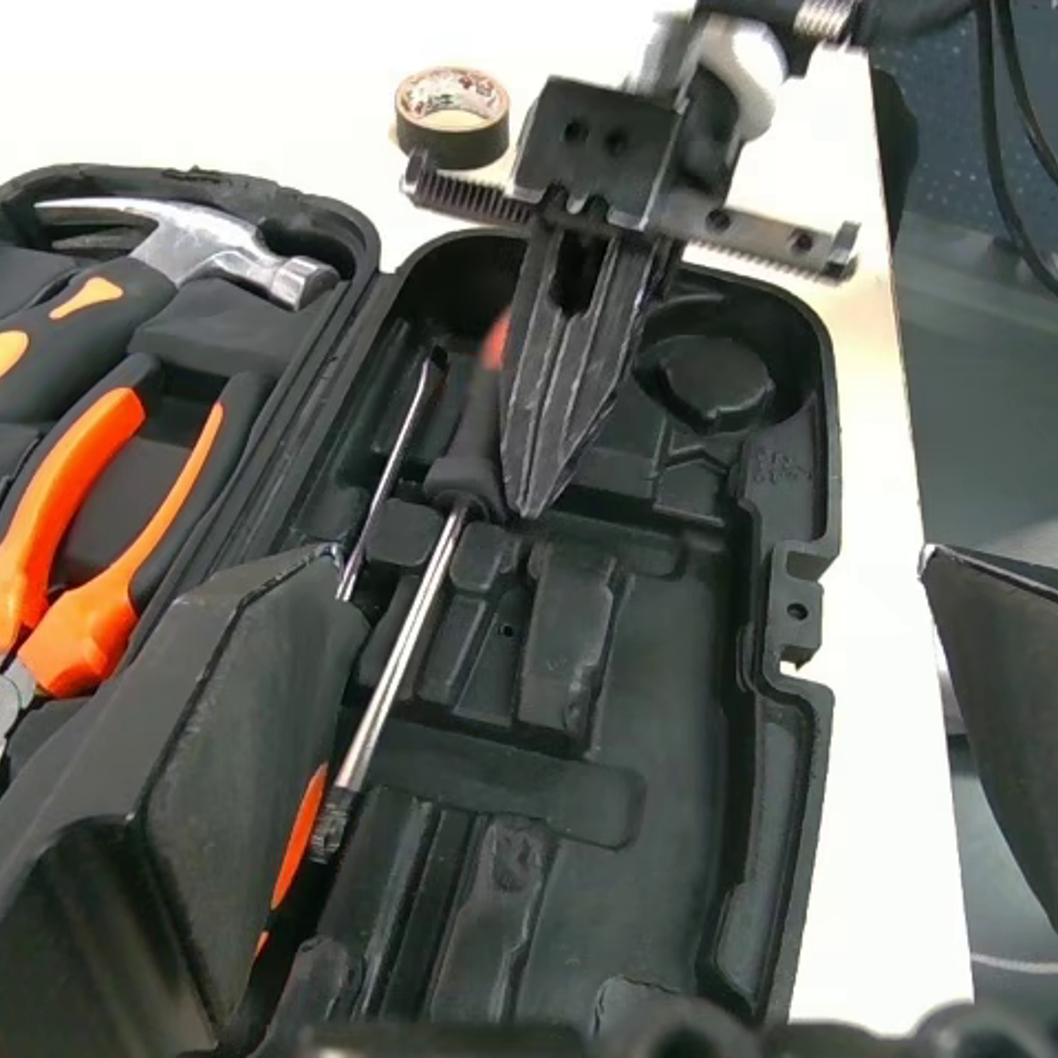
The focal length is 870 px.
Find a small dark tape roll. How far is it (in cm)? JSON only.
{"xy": [455, 111], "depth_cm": 35.6}
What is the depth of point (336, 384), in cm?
24.3
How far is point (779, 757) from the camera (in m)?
0.192
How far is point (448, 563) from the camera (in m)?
0.219
